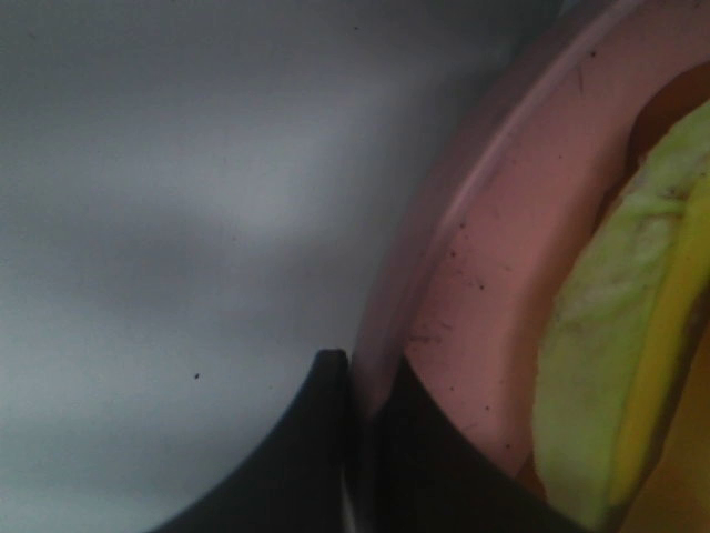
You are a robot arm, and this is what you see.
Guess how far the pink plate @ column 477, row 279 is from the lens. (Unit: inches) Answer in JSON.
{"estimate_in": 4.6}
I'm wondering how far the spot at column 458, row 398 is from the spot at column 246, row 66. (Unit: inches) Answer in JSON.
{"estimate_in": 5.0}
How far is the spot at column 458, row 398 from where the picture was taken, in inches? Answer in JSON.
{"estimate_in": 4.8}
please estimate depth for the spot at column 246, row 66
(Unit: inches) Answer in JSON.
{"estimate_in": 7.3}
Need depth of the spot at column 2, row 324 from the camera. (Unit: inches) Answer in JSON.
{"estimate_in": 6.8}
is the camera less than 3.4 inches away from the spot at column 123, row 114
Answer in JSON.
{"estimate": false}
Which has more distance from the camera: the spot at column 476, row 466 or the spot at column 226, row 123? Answer in JSON.
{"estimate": "spot at column 226, row 123"}
